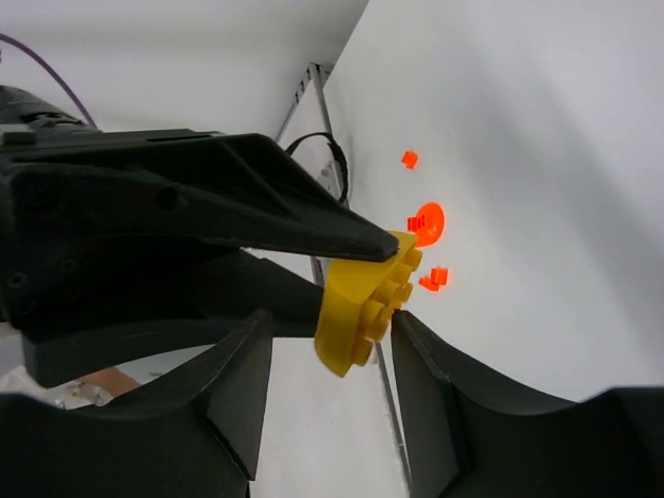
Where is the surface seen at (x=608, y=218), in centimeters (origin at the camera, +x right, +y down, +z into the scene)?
(19.5, -2.1, 28.9)

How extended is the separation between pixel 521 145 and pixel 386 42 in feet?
0.965

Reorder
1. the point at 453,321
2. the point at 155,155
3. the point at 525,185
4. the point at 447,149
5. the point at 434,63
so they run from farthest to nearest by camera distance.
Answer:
the point at 434,63 → the point at 447,149 → the point at 453,321 → the point at 525,185 → the point at 155,155

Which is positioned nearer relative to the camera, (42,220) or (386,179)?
(42,220)

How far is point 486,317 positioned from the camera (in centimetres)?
37.9

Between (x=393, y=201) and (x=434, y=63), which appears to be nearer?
(x=434, y=63)

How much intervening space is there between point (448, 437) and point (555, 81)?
0.349m

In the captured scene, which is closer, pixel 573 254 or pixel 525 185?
pixel 573 254

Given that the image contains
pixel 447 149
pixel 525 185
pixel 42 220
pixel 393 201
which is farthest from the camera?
pixel 393 201

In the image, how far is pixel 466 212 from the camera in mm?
413

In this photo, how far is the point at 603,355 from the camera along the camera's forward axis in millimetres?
284

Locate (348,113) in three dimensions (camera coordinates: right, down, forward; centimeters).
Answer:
(2.6, -21.0, 65.2)

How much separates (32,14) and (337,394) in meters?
0.745

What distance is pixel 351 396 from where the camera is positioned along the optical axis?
0.570 meters

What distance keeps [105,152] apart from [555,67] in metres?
0.345

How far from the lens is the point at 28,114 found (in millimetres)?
182

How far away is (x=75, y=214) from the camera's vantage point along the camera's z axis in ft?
0.393

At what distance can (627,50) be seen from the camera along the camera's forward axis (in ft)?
0.940

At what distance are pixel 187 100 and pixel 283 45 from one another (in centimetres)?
22.3

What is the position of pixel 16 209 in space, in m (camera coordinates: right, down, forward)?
(-0.083, -0.011, 0.111)

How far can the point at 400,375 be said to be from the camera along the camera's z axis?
12.6 centimetres

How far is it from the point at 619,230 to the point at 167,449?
0.318 meters

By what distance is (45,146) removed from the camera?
122 millimetres
